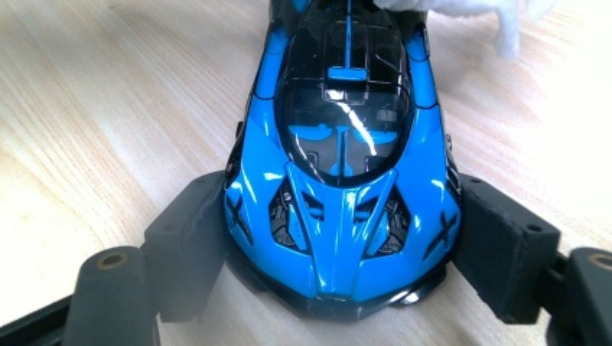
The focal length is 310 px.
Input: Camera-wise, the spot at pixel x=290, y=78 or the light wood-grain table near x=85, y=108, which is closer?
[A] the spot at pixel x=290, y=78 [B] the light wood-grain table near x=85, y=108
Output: [A]
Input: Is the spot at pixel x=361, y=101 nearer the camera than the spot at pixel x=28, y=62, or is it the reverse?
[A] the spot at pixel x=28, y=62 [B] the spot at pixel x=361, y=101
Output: [B]
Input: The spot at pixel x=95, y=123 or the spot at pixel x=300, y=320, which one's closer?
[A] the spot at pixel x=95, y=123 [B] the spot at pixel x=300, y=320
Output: [B]
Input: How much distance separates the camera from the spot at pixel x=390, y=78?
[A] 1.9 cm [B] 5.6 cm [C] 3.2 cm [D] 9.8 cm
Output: [D]
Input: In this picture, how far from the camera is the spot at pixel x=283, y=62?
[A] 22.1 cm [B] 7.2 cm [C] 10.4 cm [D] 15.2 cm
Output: [C]
